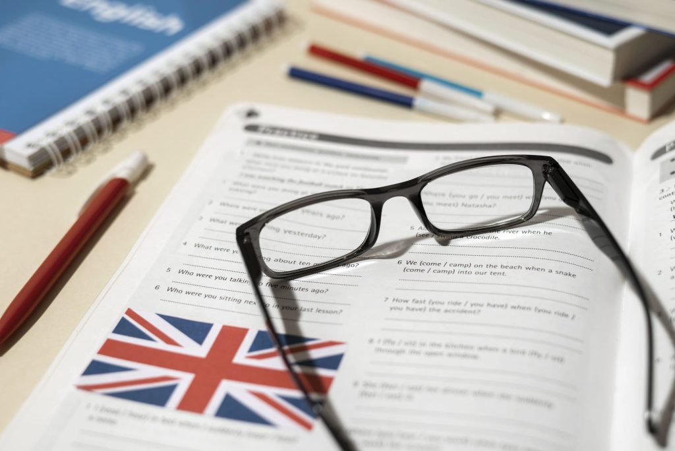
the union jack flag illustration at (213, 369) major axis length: 91 millimetres
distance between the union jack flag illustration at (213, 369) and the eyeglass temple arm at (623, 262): 172 millimetres
